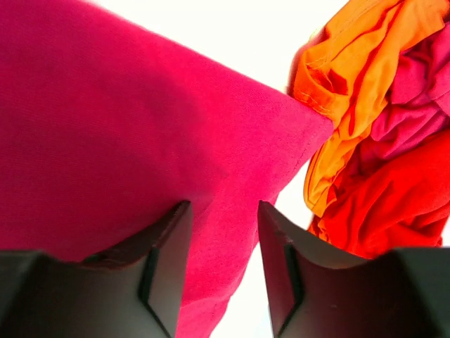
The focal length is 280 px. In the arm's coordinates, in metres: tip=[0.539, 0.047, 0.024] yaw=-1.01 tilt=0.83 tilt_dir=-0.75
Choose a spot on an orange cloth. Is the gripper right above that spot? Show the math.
Orange cloth: pixel (344, 77)
Spot straight below the gripper: (213, 200)
Error right in the image ≈ 0.141 m
Error up in the image ≈ 0.032 m
Image right, in the arm's axes = (cos(yaw), sin(yaw)) = (cos(-1.01), sin(-1.01)) = (0.532, -0.847)
Image up, in the arm's axes = (-sin(yaw), cos(yaw)) = (0.847, 0.532)
Move = error right × image right + error up × image up = 0.141 × (0.532, -0.847) + 0.032 × (0.847, 0.532) = (0.102, -0.102) m
Goal = tip + move = (0.539, 0.047) + (0.102, -0.102) = (0.641, -0.055) m
Length of the move = √(0.102² + (-0.102)²) = 0.144 m
Lined up (within 0.02 m)? 0.144 ≥ 0.02, so no
